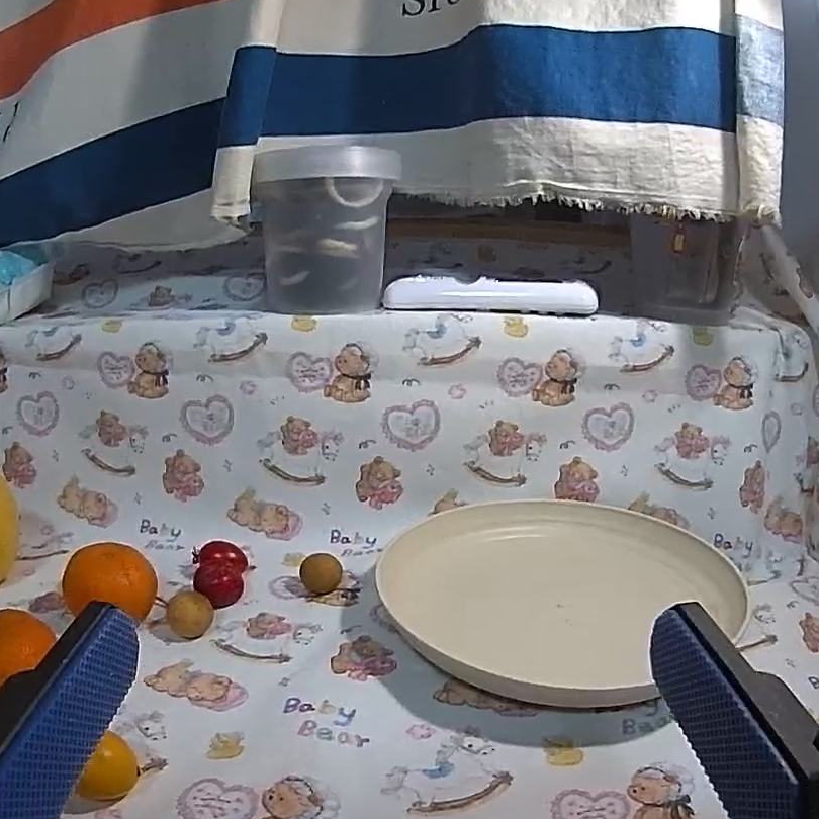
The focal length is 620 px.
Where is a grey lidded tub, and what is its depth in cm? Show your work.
Location: (327, 230)
Opposite edges: (261, 229), (385, 229)
Span in pixels = 385 − 261 = 124 px
Real span ≈ 8.1 cm
Distance = focal length × real span / span in pixels = 620 × 8.1 / 124 = 40.5 cm
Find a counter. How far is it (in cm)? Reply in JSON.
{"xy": [395, 816], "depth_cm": 18.5}
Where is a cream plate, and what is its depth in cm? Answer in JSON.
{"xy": [562, 600], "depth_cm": 31.6}
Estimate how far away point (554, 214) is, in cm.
53.4
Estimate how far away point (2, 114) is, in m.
0.364
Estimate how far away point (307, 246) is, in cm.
37.8
